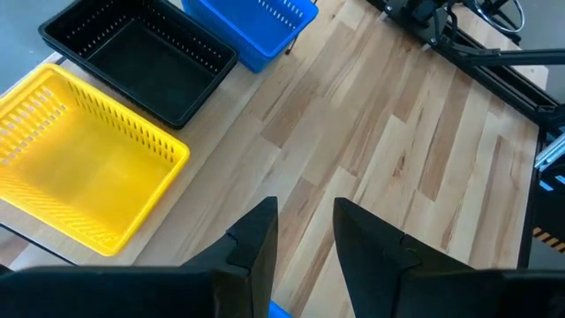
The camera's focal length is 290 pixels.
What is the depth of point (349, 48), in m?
0.53
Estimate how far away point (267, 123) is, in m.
0.43
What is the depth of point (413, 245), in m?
0.07
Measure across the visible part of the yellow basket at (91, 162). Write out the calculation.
Physical span ≈ 13.3 cm
Edge pixels: (39, 218), (112, 100)
Span in pixels = sqrt((112 - 39)^2 + (218 - 100)^2) = 139 px
